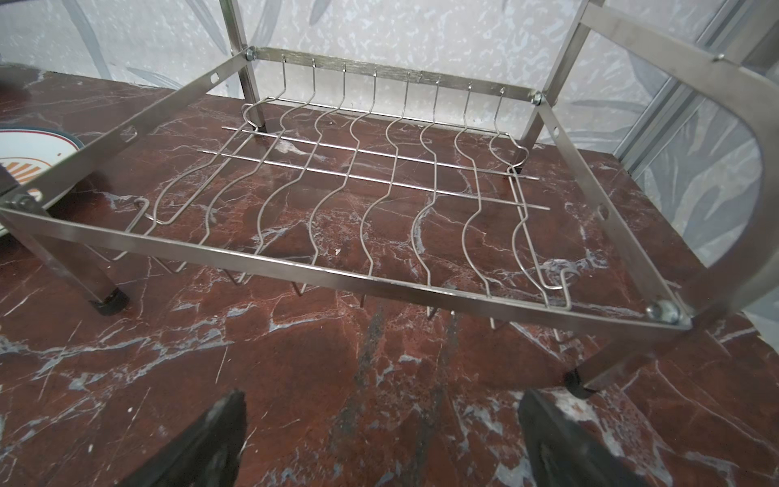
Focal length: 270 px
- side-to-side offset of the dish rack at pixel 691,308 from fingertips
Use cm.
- 12.9 cm to the right
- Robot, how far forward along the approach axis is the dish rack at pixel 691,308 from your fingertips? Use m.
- 0.030 m
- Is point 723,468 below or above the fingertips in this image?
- below
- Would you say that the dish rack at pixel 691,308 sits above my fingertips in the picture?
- yes
